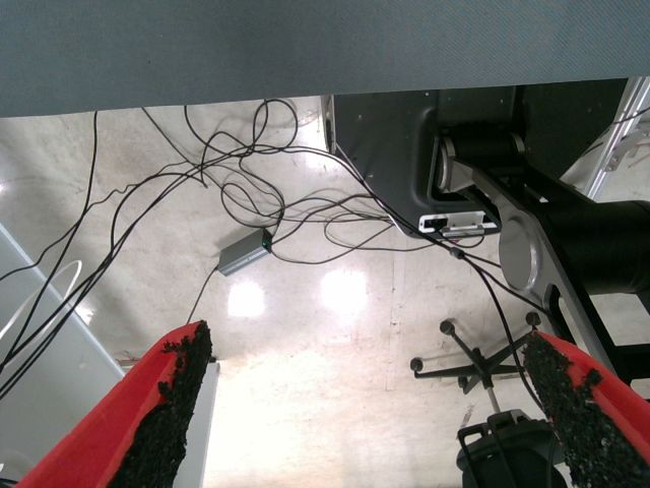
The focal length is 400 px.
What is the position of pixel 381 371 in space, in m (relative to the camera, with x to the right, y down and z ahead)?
(0.272, 0.681, 2.175)

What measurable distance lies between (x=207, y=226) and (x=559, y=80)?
130.9 cm

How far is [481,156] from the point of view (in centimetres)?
81.4

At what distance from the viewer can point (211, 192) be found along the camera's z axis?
4.221ft

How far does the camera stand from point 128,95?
18.8 cm

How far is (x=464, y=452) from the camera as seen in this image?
5.510 ft

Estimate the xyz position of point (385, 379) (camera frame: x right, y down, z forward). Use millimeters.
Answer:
(304, 750, 2245)

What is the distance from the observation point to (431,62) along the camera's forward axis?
0.187m

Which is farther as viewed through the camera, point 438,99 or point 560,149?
point 560,149

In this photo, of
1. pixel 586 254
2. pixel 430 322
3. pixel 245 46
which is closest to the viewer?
pixel 245 46

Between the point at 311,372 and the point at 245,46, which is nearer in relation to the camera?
the point at 245,46

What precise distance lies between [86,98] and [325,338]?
70.91 inches

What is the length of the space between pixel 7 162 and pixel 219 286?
0.791 m

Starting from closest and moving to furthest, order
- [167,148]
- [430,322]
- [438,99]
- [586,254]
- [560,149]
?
[586,254], [438,99], [560,149], [167,148], [430,322]

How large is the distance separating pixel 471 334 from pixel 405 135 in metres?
1.408

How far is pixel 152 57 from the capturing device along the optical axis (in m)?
0.176

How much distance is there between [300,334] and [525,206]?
57.85 inches

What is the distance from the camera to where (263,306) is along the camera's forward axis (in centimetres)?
171.2

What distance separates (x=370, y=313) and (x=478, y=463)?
759 millimetres

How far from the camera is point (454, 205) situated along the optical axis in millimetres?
967

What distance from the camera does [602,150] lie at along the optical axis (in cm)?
114.3

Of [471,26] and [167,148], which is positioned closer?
[471,26]

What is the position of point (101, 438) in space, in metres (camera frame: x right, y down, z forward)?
(-0.036, 0.030, 0.062)
